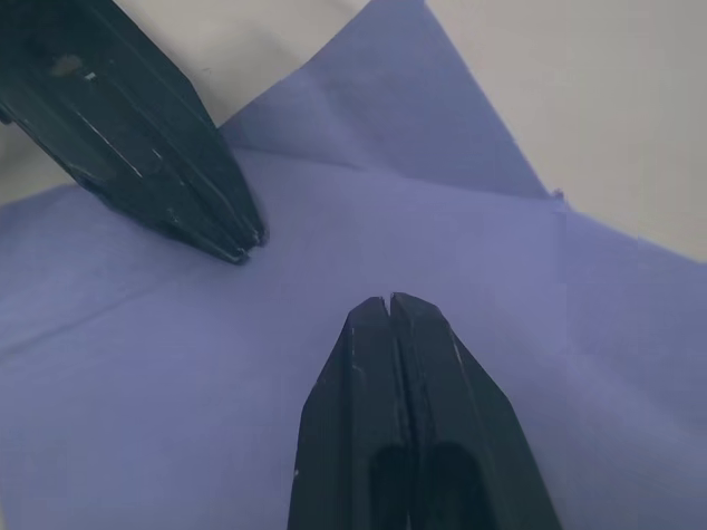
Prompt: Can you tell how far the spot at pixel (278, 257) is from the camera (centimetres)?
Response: The camera sees the spot at pixel (278, 257) at a depth of 10.8 cm.

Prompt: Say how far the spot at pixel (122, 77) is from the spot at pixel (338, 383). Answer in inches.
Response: Taking depth into account, the spot at pixel (122, 77) and the spot at pixel (338, 383) are 3.0 in apart.

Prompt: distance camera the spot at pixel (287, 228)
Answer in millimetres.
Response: In camera coordinates, the spot at pixel (287, 228) has a depth of 112 mm.

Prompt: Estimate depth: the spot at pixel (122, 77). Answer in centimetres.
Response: The depth of the spot at pixel (122, 77) is 8.9 cm.

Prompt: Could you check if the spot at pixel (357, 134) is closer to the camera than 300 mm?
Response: Yes.

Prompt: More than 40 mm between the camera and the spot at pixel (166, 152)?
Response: Yes.

